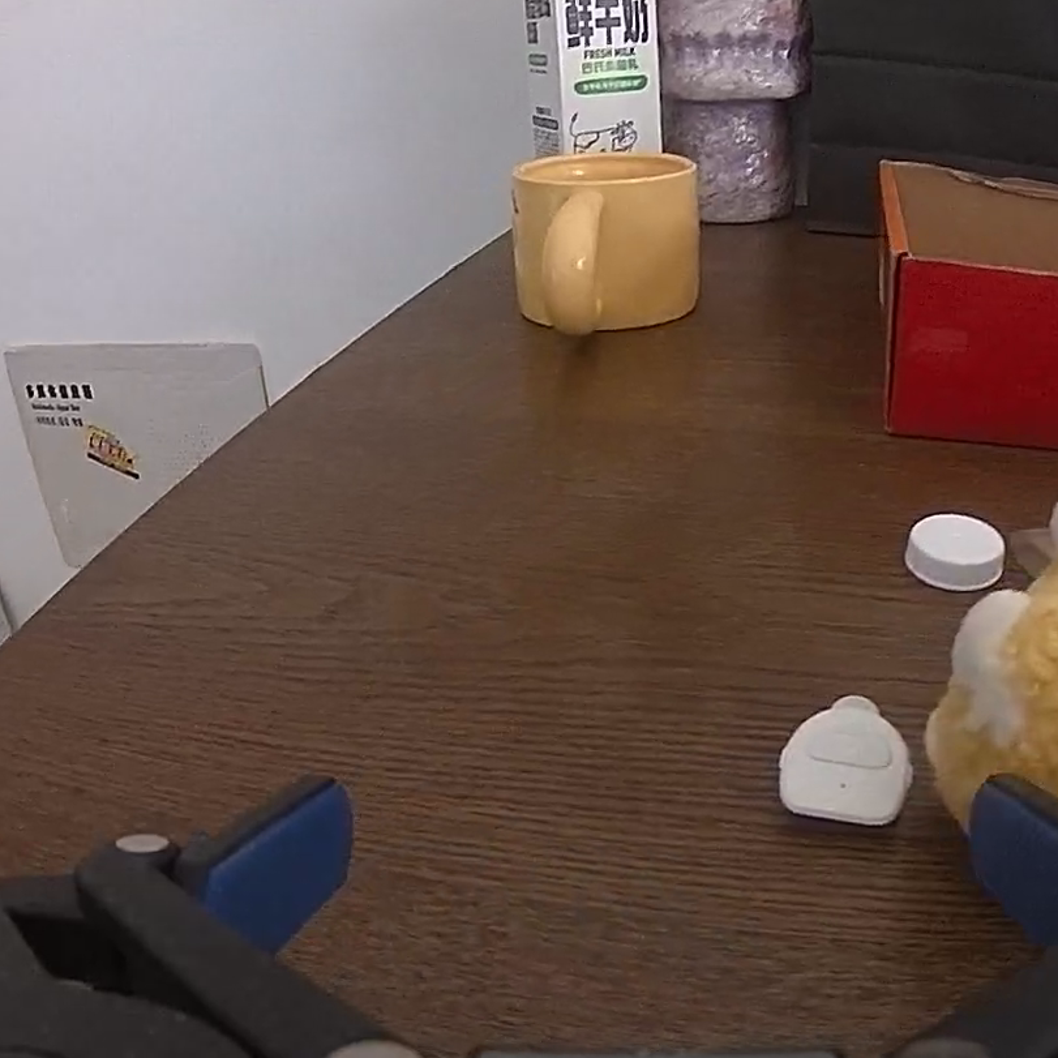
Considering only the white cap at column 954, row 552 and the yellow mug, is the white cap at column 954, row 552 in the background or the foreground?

The foreground.

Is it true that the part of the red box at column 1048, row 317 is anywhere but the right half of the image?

No.

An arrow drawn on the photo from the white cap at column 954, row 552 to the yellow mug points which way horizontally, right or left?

Left.

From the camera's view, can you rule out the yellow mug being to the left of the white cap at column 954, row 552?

No.

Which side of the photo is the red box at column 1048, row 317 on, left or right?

Right.

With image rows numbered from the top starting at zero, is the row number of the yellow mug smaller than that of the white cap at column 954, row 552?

Yes.

